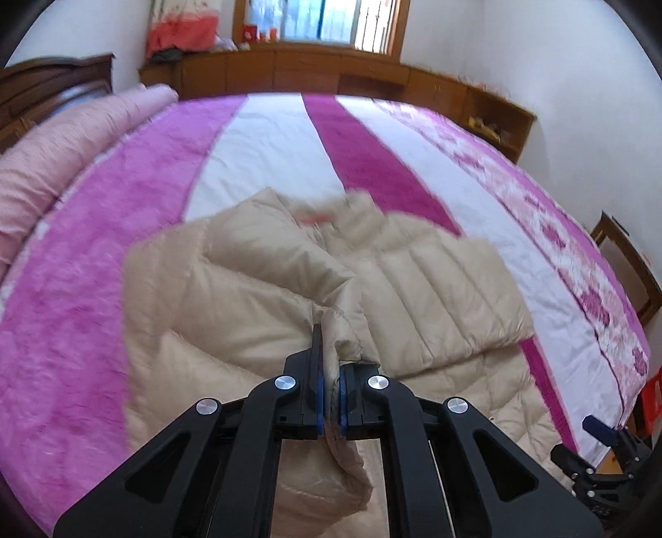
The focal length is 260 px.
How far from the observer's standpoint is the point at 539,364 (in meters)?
0.241

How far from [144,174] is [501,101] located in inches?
91.45

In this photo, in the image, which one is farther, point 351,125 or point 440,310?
point 351,125

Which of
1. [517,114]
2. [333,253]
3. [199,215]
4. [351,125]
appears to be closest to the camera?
[333,253]

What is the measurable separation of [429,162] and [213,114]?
0.851m

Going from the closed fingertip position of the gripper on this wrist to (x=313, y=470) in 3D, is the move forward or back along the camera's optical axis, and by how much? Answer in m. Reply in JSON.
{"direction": "back", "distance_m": 0.027}

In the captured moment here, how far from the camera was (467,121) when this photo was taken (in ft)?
5.521

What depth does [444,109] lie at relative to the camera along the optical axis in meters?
1.707

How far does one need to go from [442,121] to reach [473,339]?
1.414 m

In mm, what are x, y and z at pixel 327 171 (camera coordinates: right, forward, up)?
(-3, 495, 203)

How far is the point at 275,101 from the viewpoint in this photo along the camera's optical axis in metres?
1.015

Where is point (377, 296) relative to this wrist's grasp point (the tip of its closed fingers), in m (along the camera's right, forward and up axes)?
(0.049, 0.120, 0.009)

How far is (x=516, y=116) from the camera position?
1382 mm

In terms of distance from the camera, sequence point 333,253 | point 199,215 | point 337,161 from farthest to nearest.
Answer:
point 337,161 > point 199,215 > point 333,253

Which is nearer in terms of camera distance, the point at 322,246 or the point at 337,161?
the point at 322,246

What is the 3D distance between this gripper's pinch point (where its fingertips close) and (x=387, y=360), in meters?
0.104

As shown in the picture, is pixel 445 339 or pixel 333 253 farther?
pixel 333 253

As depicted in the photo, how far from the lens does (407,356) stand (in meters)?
0.211

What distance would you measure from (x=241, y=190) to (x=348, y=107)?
0.893 metres

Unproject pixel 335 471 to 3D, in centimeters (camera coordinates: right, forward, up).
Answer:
(0.3, 10.4, -10.5)

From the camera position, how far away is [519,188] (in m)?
0.628

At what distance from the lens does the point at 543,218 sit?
519mm

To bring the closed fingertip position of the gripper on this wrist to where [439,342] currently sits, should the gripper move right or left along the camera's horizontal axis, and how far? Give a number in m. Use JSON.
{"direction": "right", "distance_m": 0.104}

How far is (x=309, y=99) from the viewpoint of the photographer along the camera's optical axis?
1.095 meters

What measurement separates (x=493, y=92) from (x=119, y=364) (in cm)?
262.3

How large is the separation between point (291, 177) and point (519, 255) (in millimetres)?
465

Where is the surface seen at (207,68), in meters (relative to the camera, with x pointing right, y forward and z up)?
(-0.946, 1.353, 1.588)
